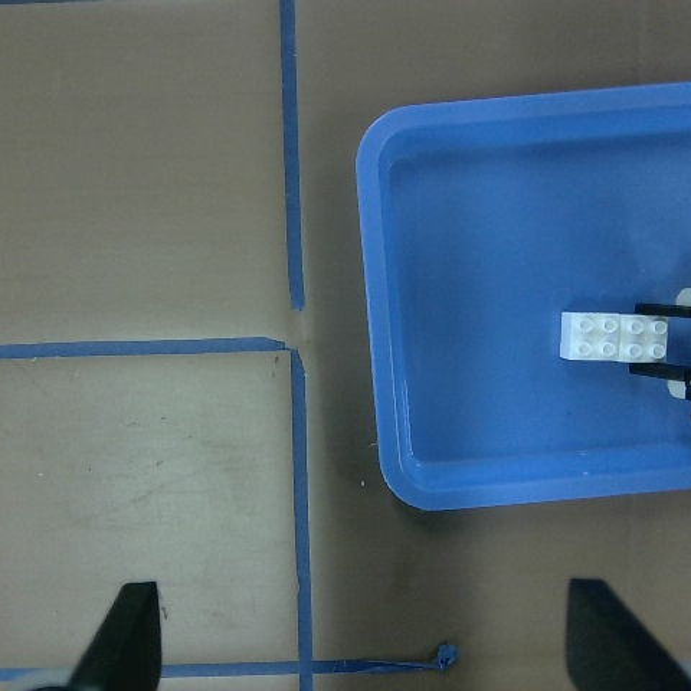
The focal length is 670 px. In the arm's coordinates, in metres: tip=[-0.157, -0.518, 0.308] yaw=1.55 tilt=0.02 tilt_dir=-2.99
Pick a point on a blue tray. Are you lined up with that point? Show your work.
Blue tray: at (514, 212)
Spot straight below the gripper: (334, 390)
Offset right in the image ≈ 0.125 m
Offset up in the image ≈ 0.124 m
Image right, in the arm's axes = (cos(yaw), sin(yaw)) = (cos(1.55), sin(1.55)) = (0.021, 1.000)
Image up, in the arm's axes = (-sin(yaw), cos(yaw)) = (-1.000, 0.021)
Move = offset right × image right + offset up × image up = 0.125 × (0.021, 1.000) + 0.124 × (-1.000, 0.021) = (-0.121, 0.128) m
New position = tip + move = (-0.157, -0.518) + (-0.121, 0.128) = (-0.278, -0.390) m
Length of the move = √((-0.121)² + 0.128²) = 0.176 m
Lined up (within 0.02 m)? 0.176 ≥ 0.02, so no
